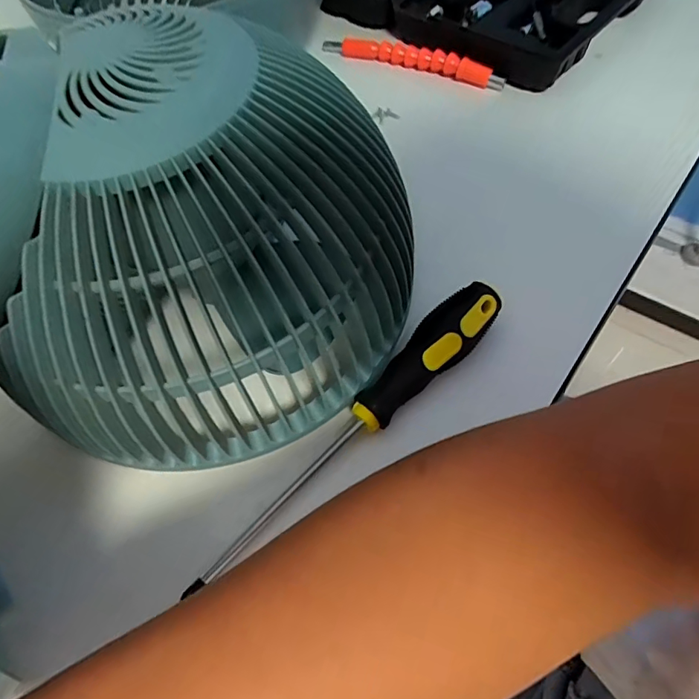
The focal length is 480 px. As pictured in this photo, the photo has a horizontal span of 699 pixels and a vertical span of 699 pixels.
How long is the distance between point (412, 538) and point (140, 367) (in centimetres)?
14.9

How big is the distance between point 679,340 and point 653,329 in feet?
0.219

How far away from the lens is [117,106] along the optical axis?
176 mm

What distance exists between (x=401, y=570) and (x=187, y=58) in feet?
0.644

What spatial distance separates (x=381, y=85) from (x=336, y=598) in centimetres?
47.4

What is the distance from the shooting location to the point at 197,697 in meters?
0.121

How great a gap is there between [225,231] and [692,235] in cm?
123.6

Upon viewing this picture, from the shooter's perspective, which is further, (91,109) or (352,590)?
(91,109)

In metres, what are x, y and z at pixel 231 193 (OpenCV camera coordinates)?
(-0.060, -0.079, 0.246)

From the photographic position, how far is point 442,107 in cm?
46.4

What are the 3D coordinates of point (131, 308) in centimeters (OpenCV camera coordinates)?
(-9.5, -1.8, 21.0)

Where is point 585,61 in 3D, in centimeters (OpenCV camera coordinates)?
(20.1, -24.6, 41.3)

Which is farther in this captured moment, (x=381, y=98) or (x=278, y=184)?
(x=381, y=98)

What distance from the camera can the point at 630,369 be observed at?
1.202 meters

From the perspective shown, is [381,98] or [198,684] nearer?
[198,684]

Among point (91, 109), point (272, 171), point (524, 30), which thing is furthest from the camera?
point (524, 30)

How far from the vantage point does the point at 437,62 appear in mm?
425

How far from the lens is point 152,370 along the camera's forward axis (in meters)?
0.226

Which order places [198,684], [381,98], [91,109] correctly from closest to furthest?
[198,684], [91,109], [381,98]

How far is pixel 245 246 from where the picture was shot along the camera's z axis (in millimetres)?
267

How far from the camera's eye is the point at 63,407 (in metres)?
0.221

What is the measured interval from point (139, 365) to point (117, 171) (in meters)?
0.085

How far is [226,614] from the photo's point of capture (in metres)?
0.134
